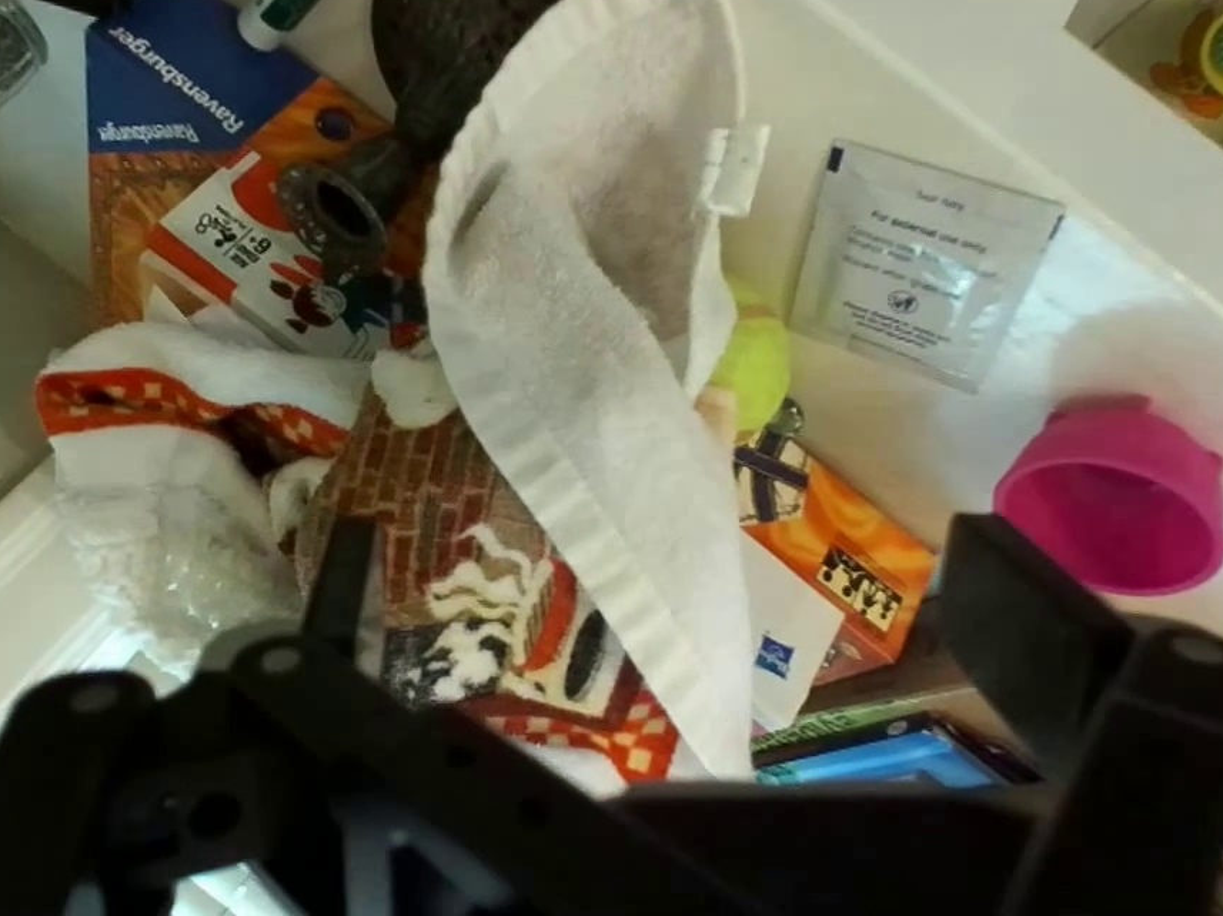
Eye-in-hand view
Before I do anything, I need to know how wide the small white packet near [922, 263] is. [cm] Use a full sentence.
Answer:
Width-wise, the small white packet near [922, 263] comes in at 6.4 cm.
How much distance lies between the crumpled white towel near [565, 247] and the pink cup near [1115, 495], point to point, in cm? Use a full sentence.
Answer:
As the crow flies, the crumpled white towel near [565, 247] to the pink cup near [1115, 495] is 18.7 cm.
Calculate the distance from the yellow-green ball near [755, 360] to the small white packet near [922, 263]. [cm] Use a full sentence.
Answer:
The distance of the yellow-green ball near [755, 360] from the small white packet near [922, 263] is about 5.6 cm.
